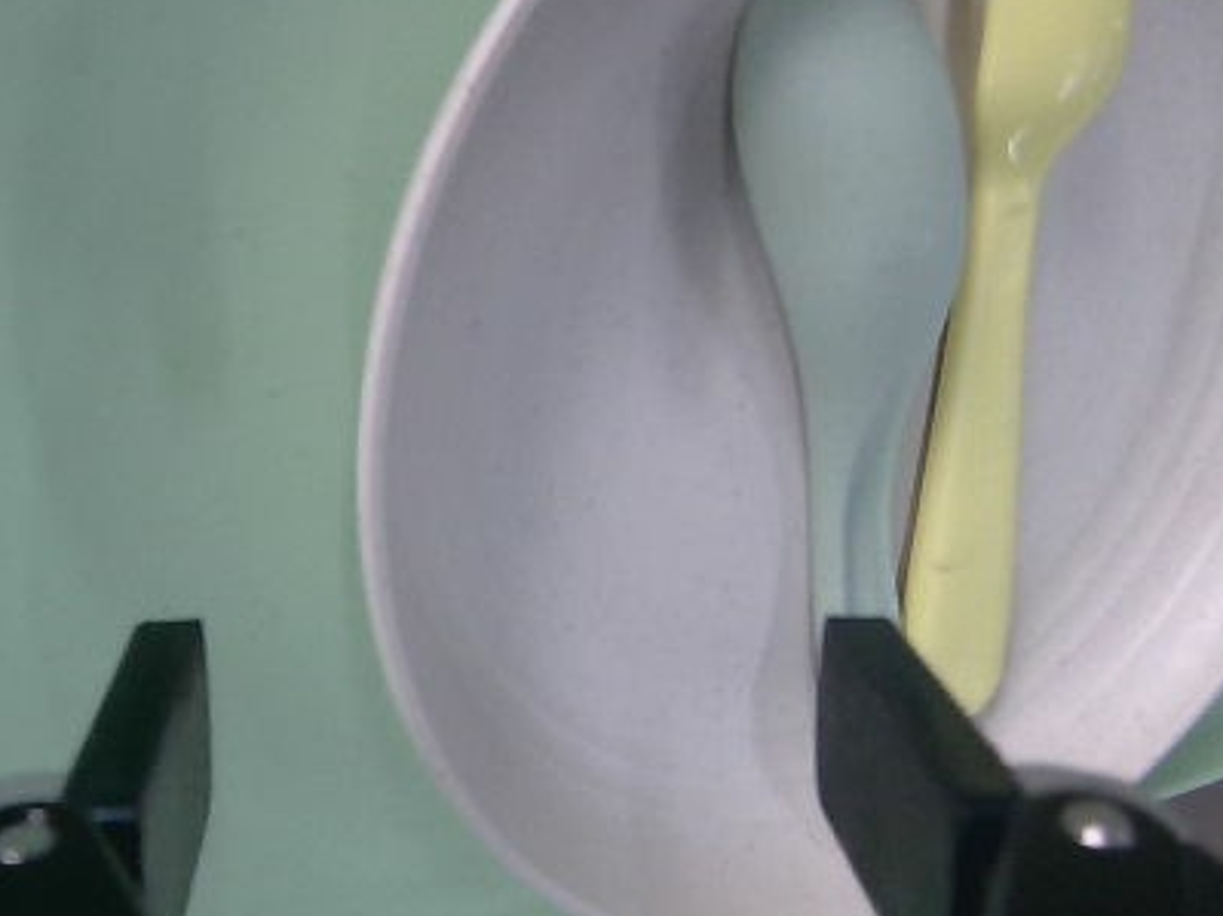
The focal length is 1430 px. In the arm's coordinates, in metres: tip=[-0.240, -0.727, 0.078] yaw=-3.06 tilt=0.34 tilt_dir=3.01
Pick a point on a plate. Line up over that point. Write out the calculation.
Plate: pixel (580, 433)
Going straight down, the gripper lands at: (401, 549)
Error right in the image ≈ 0.035 m
Error up in the image ≈ 0.006 m
Image right, in the arm's axes = (cos(yaw), sin(yaw)) = (cos(-3.06), sin(-3.06)) = (-0.997, -0.082)
Image up, in the arm's axes = (-sin(yaw), cos(yaw)) = (0.082, -0.997)
Move = error right · image right + error up · image up = 0.035 · (-0.997, -0.082) + 0.006 · (0.082, -0.997) = (-0.034, -0.009) m
Goal = tip + move = (-0.240, -0.727) + (-0.034, -0.009) = (-0.274, -0.736) m
Distance to move = √((-0.034)² + (-0.009)²) = 0.035 m
Already lined up (within 0.02 m)? 0.035 ≥ 0.02, so no
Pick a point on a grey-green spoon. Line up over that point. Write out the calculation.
Grey-green spoon: pixel (847, 111)
Going straight down, the gripper lands at: (401, 549)
Error right in the image ≈ 0.072 m
Error up in the image ≈ 0.054 m
Image right, in the arm's axes = (cos(yaw), sin(yaw)) = (cos(-3.06), sin(-3.06)) = (-0.997, -0.082)
Image up, in the arm's axes = (-sin(yaw), cos(yaw)) = (0.082, -0.997)
Move = error right · image right + error up · image up = 0.072 · (-0.997, -0.082) + 0.054 · (0.082, -0.997) = (-0.067, -0.060) m
Goal = tip + move = (-0.240, -0.727) + (-0.067, -0.060) = (-0.307, -0.787) m
Distance to move = √((-0.067)² + (-0.060)²) = 0.090 m
Already lined up (within 0.02 m)? 0.090 ≥ 0.02, so no
